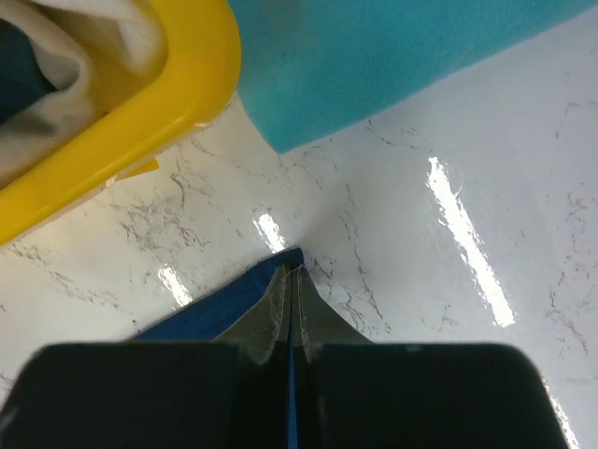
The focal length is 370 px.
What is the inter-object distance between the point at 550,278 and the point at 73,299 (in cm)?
21.7

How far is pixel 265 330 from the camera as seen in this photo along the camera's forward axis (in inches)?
3.31

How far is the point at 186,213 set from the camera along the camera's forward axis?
15.7 cm

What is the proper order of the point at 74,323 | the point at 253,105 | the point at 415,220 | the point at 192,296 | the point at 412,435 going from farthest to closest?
1. the point at 74,323
2. the point at 192,296
3. the point at 415,220
4. the point at 253,105
5. the point at 412,435

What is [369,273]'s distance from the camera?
0.482 ft

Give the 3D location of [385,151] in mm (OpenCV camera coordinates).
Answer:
(32, -27, 131)

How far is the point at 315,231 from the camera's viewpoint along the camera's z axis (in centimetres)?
14.6

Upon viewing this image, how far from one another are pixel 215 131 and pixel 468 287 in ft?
0.378

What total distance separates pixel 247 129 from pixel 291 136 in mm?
31

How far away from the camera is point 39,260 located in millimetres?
184

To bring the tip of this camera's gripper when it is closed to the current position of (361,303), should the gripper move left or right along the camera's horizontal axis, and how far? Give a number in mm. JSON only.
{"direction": "right", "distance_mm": 28}

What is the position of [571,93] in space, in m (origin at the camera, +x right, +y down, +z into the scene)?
(0.086, -0.041, 0.113)

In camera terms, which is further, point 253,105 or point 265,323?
point 253,105

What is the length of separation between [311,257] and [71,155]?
0.092 m

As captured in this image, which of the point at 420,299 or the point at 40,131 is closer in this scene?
the point at 40,131

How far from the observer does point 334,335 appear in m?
0.081

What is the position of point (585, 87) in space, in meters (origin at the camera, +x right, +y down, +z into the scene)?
(0.089, -0.043, 0.112)

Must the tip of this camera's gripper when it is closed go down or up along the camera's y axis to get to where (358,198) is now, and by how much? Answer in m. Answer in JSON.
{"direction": "up", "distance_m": 0.031}

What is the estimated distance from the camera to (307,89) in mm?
107

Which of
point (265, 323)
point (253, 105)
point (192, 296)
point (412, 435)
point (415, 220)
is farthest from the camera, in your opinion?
point (192, 296)

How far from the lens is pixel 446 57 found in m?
0.102

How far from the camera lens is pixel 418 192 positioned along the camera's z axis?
133 mm

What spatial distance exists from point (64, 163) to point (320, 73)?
2.83 inches

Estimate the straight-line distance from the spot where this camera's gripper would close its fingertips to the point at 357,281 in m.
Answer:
0.026

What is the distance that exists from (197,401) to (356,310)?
12.9 cm

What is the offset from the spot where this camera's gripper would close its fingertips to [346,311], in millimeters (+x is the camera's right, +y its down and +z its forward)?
(23, 16, 5)

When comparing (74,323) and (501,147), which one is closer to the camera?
(501,147)
